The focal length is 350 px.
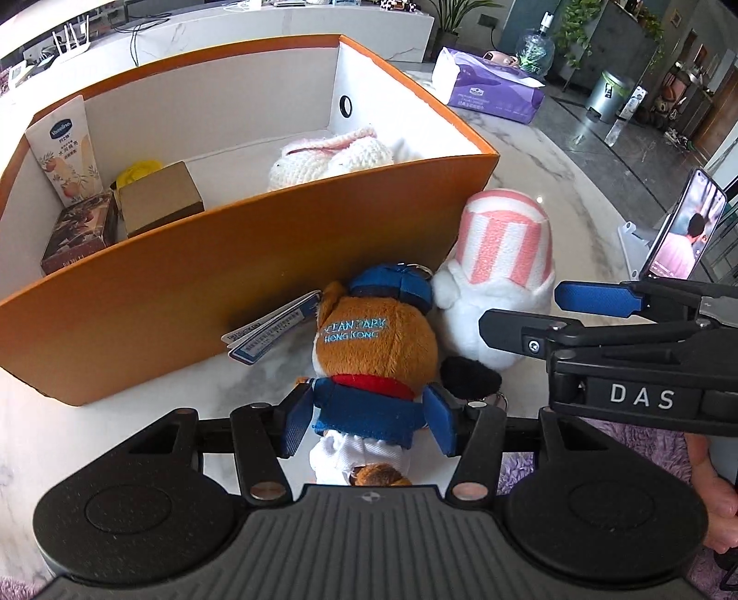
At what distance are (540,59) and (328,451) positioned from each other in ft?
8.19

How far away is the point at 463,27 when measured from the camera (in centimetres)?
149.6

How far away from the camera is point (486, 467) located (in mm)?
68

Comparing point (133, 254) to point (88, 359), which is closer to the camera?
point (133, 254)

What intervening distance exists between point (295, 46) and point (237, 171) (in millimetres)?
122

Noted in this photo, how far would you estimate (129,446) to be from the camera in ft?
0.21

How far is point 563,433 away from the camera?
81mm

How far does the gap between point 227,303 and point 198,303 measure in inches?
0.58

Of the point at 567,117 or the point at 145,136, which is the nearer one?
the point at 145,136

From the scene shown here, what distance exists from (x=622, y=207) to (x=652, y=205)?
0.44 m

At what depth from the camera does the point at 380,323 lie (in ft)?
0.52

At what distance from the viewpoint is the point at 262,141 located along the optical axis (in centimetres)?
29.1

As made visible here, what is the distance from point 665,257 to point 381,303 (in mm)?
315

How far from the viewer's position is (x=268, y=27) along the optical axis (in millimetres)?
1017

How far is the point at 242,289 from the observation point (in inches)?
5.94

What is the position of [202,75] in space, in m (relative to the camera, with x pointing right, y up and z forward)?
(-0.134, 0.189, 0.204)

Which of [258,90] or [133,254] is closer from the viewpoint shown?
[133,254]

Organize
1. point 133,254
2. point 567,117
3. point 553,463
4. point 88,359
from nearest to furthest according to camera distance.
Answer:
1. point 553,463
2. point 133,254
3. point 88,359
4. point 567,117

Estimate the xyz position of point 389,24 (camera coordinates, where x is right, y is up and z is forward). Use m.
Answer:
(0.090, 1.317, 1.185)

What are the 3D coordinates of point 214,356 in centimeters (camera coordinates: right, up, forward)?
(-9.4, -2.7, 19.2)

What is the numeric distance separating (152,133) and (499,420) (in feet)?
1.04

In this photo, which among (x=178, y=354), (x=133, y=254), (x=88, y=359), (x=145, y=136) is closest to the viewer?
(x=133, y=254)

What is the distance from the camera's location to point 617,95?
1559 mm
